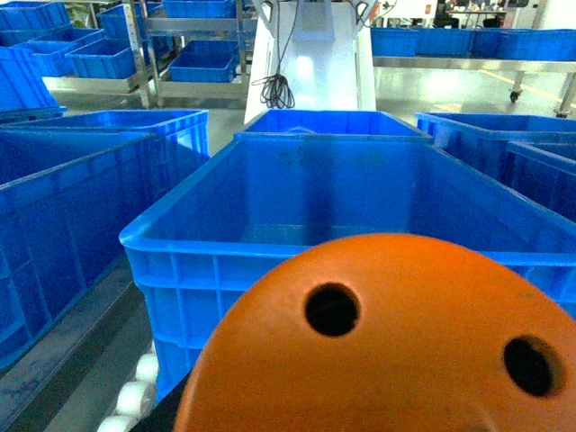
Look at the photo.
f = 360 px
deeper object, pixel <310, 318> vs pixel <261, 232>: Pixel <261, 232>.
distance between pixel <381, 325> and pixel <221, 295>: 177mm.
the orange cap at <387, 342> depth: 65mm.
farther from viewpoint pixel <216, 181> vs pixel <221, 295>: Pixel <216, 181>.
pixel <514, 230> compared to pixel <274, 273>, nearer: Pixel <274, 273>.
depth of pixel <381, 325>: 67mm.
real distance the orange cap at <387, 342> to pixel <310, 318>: 16mm.
